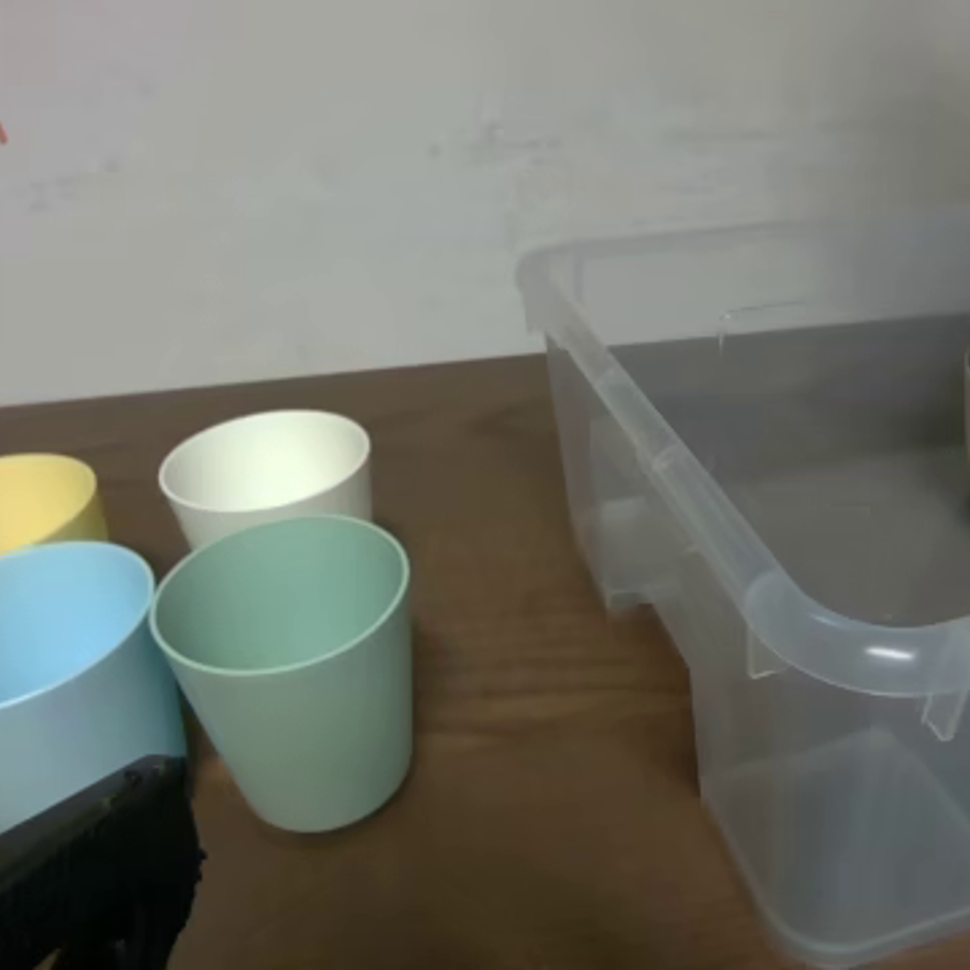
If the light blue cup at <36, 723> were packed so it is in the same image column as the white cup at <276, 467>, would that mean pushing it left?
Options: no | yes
no
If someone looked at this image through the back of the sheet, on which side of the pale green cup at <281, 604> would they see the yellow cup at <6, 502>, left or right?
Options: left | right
right
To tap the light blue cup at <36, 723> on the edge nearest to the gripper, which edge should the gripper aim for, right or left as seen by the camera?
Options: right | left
right
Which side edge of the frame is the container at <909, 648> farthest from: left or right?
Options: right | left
left
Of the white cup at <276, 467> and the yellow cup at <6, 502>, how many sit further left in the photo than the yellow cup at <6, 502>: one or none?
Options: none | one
none
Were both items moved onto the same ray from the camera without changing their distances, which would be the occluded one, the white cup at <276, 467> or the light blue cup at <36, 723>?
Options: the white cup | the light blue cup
the white cup
